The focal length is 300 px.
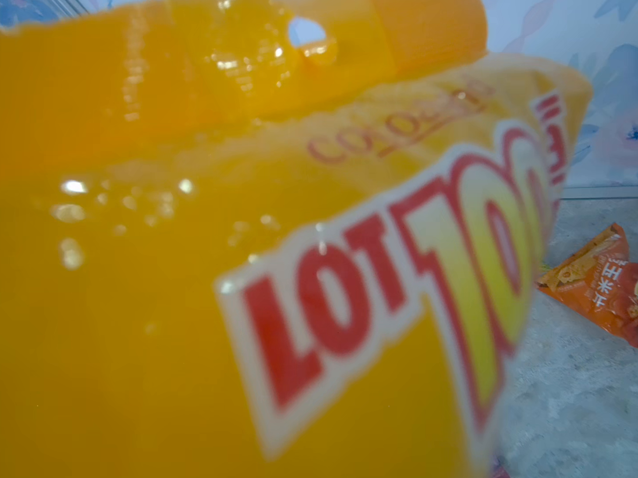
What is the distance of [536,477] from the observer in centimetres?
36.3

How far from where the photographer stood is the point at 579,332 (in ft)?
1.37

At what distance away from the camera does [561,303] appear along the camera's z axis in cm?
44.4

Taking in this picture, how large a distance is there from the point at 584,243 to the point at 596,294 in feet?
0.40

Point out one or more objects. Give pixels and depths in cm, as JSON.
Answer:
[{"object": "orange chip bag", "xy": [605, 289], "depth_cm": 37.7}]

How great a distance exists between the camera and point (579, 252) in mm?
429

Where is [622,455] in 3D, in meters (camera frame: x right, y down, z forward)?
(0.344, 0.228, 0.342)

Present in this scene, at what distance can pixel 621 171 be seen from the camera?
1.614ft

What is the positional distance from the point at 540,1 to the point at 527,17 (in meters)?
0.02

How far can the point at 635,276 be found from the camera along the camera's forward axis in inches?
14.08

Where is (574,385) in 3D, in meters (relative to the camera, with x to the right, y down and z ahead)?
(0.333, 0.178, 0.391)

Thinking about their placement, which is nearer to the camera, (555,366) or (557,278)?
(555,366)

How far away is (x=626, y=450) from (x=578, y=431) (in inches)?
1.62

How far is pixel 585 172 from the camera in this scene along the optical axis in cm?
51.4

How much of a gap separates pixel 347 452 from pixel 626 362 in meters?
0.51

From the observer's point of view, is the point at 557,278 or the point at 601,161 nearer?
the point at 557,278

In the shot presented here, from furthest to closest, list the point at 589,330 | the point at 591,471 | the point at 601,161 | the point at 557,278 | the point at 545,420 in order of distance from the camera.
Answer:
the point at 601,161
the point at 557,278
the point at 589,330
the point at 545,420
the point at 591,471

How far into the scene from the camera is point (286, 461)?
70 millimetres
